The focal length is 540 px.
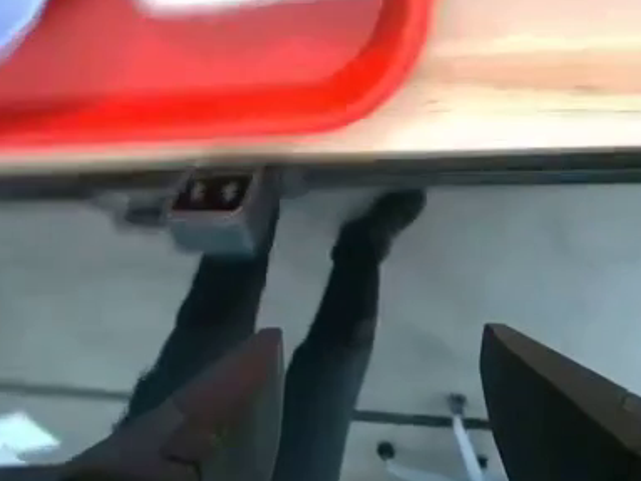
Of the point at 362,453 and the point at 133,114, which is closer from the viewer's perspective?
the point at 133,114

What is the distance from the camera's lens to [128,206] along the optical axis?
1.045 feet

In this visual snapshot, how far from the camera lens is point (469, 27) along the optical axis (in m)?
0.24

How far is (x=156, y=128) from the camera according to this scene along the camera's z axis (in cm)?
28.4

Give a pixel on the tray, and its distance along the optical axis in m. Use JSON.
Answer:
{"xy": [205, 76], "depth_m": 0.280}

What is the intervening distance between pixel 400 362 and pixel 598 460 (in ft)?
5.49

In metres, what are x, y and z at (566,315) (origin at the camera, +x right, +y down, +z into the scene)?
(0.665, 0.203, 1.445)

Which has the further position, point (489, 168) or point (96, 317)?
point (96, 317)

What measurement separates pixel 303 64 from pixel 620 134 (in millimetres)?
157

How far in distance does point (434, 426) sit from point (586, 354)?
57.4 centimetres

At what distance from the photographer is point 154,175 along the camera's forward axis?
1.054 feet

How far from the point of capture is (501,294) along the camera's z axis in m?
1.44

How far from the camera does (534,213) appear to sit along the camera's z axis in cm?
126.1

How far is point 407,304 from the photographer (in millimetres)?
1519

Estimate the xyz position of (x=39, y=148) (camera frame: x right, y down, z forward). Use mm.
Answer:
(-160, -52, 310)

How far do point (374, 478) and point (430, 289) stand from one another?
1.02 m

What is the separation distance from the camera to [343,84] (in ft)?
0.85

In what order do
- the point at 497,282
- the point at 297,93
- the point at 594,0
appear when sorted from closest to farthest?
the point at 594,0 < the point at 297,93 < the point at 497,282
